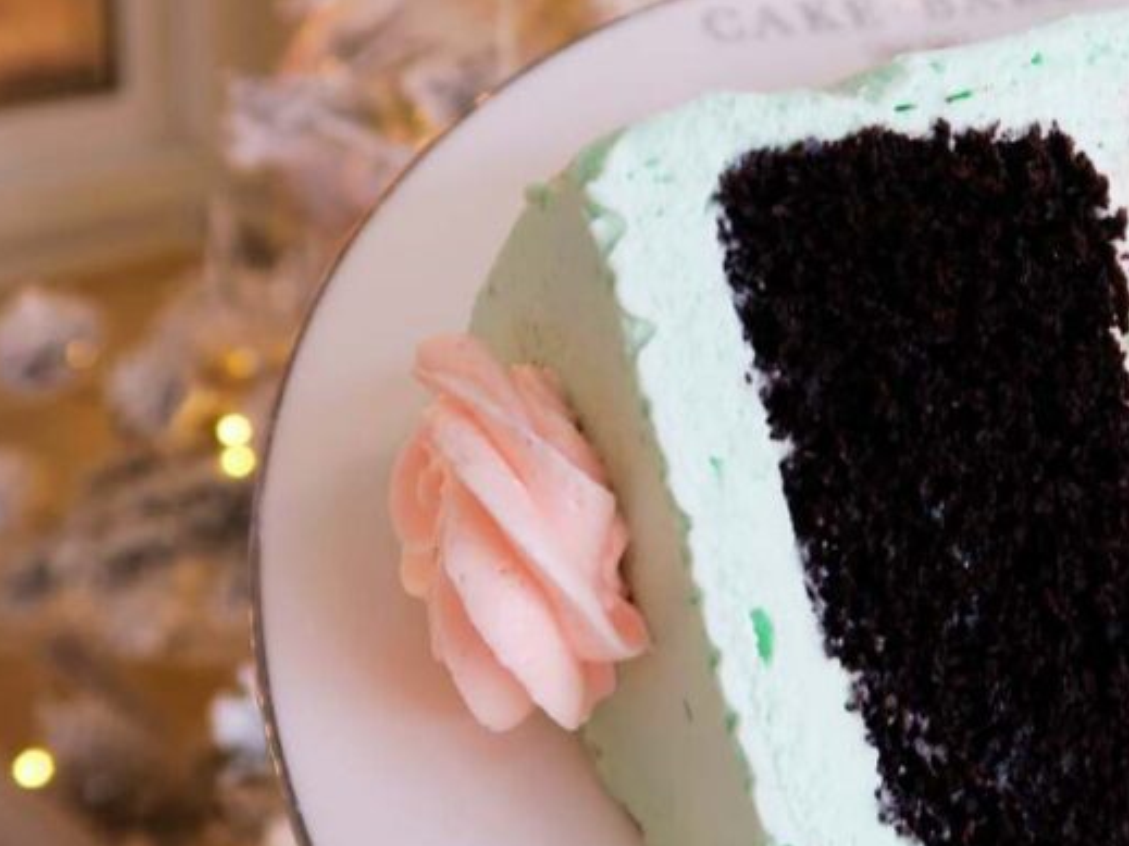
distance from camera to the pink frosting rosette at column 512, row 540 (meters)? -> 0.186 m.
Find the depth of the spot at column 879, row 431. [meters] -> 0.190 m.
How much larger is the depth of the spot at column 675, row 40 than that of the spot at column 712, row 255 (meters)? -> 0.060 m.
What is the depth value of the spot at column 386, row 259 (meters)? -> 0.224 m.
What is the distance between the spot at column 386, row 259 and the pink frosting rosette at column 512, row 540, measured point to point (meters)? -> 0.050 m.
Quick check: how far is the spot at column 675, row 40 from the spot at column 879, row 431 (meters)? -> 0.073 m.
